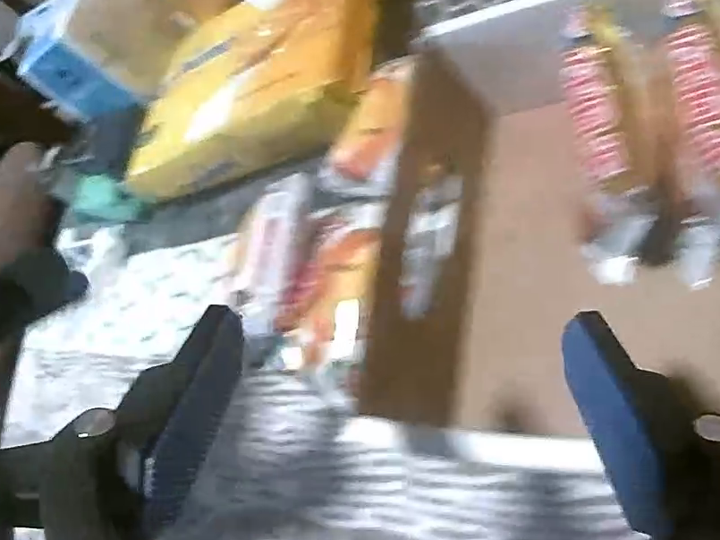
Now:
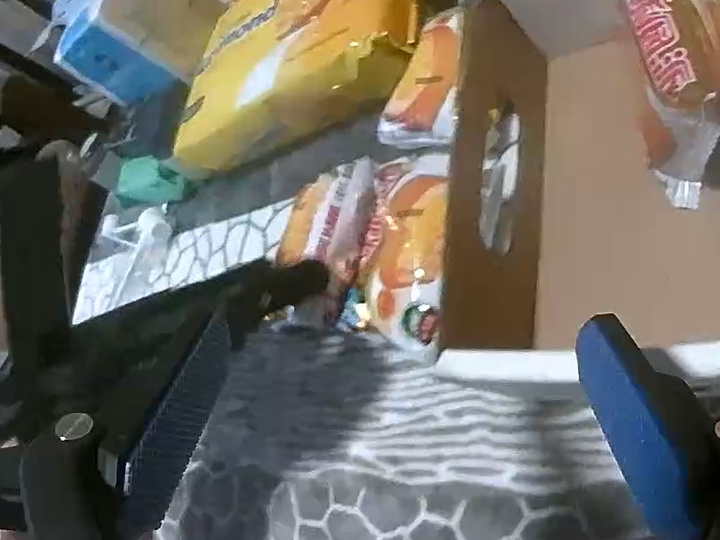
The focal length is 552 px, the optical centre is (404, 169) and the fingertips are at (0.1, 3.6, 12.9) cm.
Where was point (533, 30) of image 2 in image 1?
[481, 87]
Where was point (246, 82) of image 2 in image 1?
[198, 116]
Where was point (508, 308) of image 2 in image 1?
[429, 369]
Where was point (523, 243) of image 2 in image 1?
[450, 306]
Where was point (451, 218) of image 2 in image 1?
[378, 279]
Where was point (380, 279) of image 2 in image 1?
[311, 328]
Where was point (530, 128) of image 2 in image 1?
[470, 187]
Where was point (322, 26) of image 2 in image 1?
[275, 66]
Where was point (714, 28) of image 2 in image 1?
[654, 109]
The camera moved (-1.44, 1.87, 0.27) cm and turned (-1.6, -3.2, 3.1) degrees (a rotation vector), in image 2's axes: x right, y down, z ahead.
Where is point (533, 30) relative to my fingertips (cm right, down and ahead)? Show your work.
Same point in image 1: (481, 87)
Lens distortion: too large to triangulate
Estimated depth: about 26.2 cm
Right of the camera: about 6.4 cm
Down from the camera: about -6.9 cm
Offset = (right, down, depth) - fingertips = (6.4, -6.9, 26.2) - (0.1, 3.6, 12.9) = (6.3, -10.5, 13.3) cm
Is that point where the fingertips would close? no
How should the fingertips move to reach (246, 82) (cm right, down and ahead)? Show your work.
Same point in image 1: (198, 116)
Lens distortion: small
Without the rotation = (198, 116) rotated by (1.6, 3.2, -3.1) degrees = (229, 112)
Disparity in y = 112 - 82 = 30 px
Pixels from centre = 112 - 169 = -57 px
Depth = (focal length * move down - pixels from centre * move ahead) / disparity = (552 * 1.87 - (-57) * 0.27) / 30 = (1032.24 - (-15.39)) / 30 = 1047.63 / 30 = 34.9 cm
Right of the camera: about -10.4 cm
Down from the camera: about -5.7 cm
Offset = (right, down, depth) - fingertips = (-10.4, -5.7, 34.9) - (0.1, 3.6, 12.9) = (-10.5, -9.3, 22.0) cm
Is that point where the fingertips would close? no
